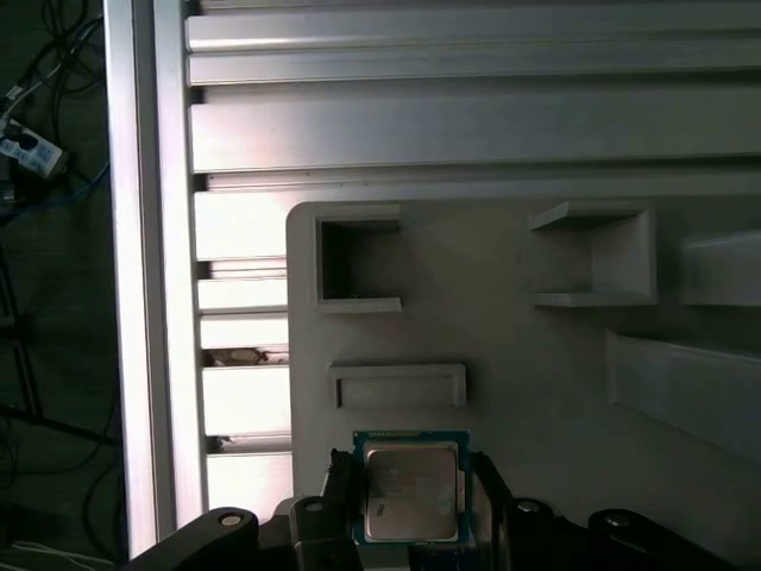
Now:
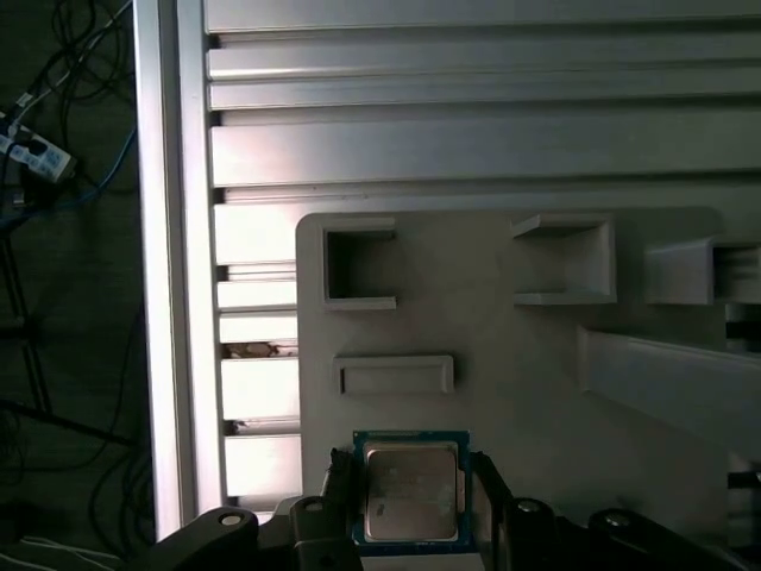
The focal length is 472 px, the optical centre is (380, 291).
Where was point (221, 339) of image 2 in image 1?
[203, 345]
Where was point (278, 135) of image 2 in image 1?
[267, 114]
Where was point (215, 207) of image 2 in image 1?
[196, 196]
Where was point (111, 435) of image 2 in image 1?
[104, 438]
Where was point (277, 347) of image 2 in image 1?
[266, 354]
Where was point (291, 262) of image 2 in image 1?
[282, 257]
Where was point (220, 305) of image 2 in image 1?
[201, 306]
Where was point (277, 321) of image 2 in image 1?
[267, 324]
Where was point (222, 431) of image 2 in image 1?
[204, 448]
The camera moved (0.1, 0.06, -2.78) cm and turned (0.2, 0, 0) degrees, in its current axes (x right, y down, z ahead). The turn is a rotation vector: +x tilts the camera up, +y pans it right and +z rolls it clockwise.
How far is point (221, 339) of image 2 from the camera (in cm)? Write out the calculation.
In image 1: (203, 345)
Lens distortion: small
Without the rotation = (203, 345) rotated by (-0.2, 0, 0) degrees = (203, 347)
Shift in x = 203 - 221 = -18 px
Pixels from centre = 203 - 380 = -177 px
Depth = (focal length * move right - pixels from centre * move ahead) / shift = (472 * 0.1 - (-177) * (-2.78)) / (-18) = (47.2 - 492.06) / (-18) = -444.86 / (-18) = 24.7 cm
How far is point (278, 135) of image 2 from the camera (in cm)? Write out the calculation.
In image 1: (267, 114)
Lens distortion: small
Without the rotation = (267, 114) rotated by (-0.2, 0, 0) degrees = (267, 116)
Shift in y = 116 - 135 = -19 px
Pixels from centre = 116 - 291 = -175 px
Depth = (focal length * move down - pixels from centre * move ahead) / shift = (472 * 0.06 - (-175) * (-2.78)) / (-19) = (28.32 - 486.5) / (-19) = -458.18 / (-19) = 24.1 cm
